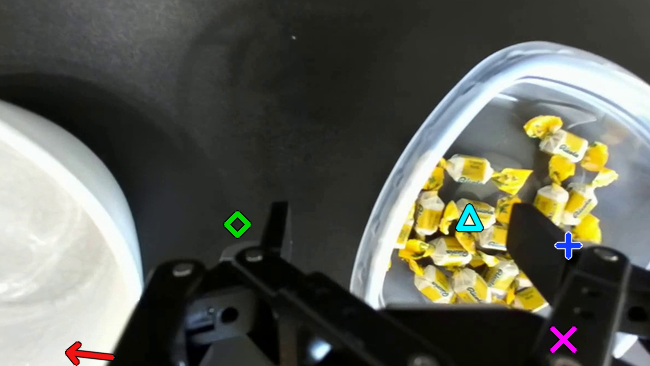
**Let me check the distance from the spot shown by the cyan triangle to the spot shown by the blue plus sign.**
10.4 cm

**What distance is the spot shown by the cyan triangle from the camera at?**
23.1 cm

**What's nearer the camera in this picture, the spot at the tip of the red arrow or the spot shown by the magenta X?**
The spot shown by the magenta X

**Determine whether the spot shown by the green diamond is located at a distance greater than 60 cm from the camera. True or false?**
False

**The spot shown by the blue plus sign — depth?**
12.7 cm

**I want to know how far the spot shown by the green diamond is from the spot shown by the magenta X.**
18.4 cm

